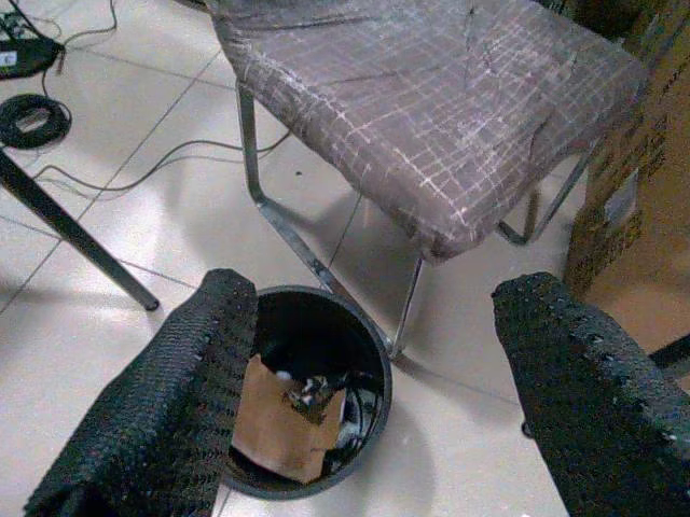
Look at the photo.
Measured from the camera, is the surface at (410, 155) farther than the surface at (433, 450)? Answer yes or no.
No.
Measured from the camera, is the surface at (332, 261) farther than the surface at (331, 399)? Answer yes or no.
Yes.
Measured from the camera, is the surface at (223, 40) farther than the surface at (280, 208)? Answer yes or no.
No.
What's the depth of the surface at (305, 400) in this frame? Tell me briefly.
64.7 cm.
